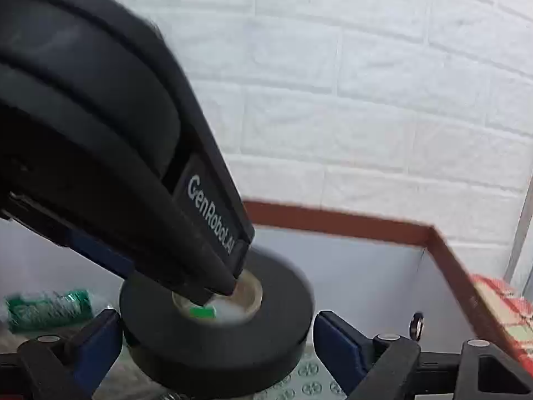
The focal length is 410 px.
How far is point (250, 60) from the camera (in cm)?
39.8
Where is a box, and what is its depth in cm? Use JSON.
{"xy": [455, 268], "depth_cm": 20.2}
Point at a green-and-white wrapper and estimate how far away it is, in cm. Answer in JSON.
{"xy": [47, 307], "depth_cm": 22.8}
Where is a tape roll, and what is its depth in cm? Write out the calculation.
Location: (216, 328)
Edge pixels: (129, 348), (314, 308)
Size in the image = sqrt((314 - 129)^2 + (348 - 308)^2) = 189 px
Physical size ≈ 6.6 cm
Distance from the camera = focal length * physical size / size in the image = 410 * 6.6 / 189 = 14.3 cm
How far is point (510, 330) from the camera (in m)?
0.306
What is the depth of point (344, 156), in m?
0.431
